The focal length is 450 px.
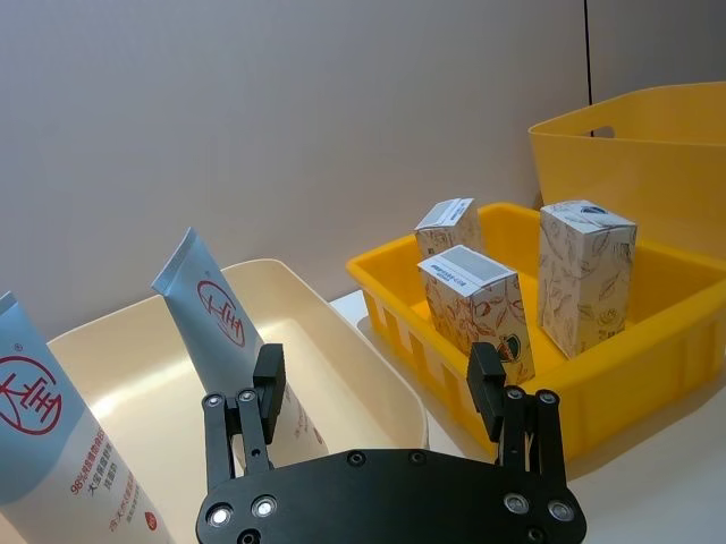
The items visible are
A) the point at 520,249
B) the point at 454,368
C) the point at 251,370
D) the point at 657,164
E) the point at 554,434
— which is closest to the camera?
the point at 554,434

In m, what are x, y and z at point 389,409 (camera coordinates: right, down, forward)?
(0.017, 0.084, 0.276)

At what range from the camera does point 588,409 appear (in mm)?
238

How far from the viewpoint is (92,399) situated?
16.40 inches

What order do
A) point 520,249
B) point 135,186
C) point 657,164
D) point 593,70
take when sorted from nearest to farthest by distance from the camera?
point 657,164 < point 135,186 < point 520,249 < point 593,70

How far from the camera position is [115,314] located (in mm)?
422

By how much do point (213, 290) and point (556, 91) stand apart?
0.505 m

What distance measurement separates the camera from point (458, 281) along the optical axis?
0.265 m

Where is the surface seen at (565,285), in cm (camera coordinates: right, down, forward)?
(14.0, 0.7, 30.7)

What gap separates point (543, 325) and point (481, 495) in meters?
0.270

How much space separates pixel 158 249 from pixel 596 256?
378 millimetres

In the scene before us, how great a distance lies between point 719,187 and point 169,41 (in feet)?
1.490

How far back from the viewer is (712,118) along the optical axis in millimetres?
497

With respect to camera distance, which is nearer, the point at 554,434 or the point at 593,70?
the point at 554,434

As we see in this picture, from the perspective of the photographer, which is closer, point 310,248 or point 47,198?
point 47,198

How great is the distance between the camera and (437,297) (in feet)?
0.952

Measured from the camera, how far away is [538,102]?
21.16 inches

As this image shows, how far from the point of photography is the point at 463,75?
19.30 inches

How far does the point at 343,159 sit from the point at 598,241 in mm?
275

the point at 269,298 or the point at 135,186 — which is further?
the point at 269,298

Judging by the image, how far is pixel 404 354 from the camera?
0.362 meters

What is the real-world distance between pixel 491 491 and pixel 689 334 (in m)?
0.191

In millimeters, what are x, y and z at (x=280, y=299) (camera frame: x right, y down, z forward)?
(-85, 27, 469)
